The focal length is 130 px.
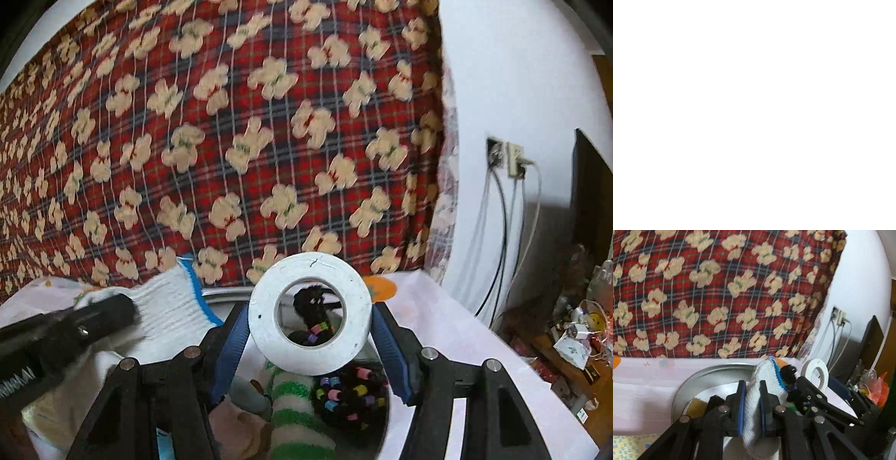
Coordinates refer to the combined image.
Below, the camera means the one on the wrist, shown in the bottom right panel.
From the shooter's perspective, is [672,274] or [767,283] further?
[767,283]

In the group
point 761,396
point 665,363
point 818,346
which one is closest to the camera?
point 761,396

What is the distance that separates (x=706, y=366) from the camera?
1.157 feet

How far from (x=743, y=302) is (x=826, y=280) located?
0.353 meters

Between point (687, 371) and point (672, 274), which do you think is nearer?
point (672, 274)

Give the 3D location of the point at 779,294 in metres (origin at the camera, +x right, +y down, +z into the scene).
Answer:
(0.084, -0.168, 0.396)

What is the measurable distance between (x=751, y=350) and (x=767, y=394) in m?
0.360

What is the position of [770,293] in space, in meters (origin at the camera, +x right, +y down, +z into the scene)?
(0.050, -0.161, 0.374)

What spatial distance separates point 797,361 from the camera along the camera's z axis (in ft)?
1.756

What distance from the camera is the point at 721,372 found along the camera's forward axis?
27.5 centimetres

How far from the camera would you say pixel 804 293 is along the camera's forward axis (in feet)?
1.402

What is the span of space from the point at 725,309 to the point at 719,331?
6.9 cm

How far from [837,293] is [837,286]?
0.039 meters

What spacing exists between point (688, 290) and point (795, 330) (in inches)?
15.57

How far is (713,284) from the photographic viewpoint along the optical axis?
285 mm

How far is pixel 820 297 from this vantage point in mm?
432

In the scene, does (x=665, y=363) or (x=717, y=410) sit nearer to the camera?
(x=717, y=410)

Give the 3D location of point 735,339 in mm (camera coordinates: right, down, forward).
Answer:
(-60, -17, 406)

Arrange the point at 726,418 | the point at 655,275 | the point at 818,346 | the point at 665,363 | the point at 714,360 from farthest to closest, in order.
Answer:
the point at 818,346 → the point at 714,360 → the point at 665,363 → the point at 655,275 → the point at 726,418

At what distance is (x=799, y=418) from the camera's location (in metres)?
0.070

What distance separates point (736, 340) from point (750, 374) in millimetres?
141

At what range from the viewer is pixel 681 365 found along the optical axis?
321 mm

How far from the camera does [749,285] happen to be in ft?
1.074
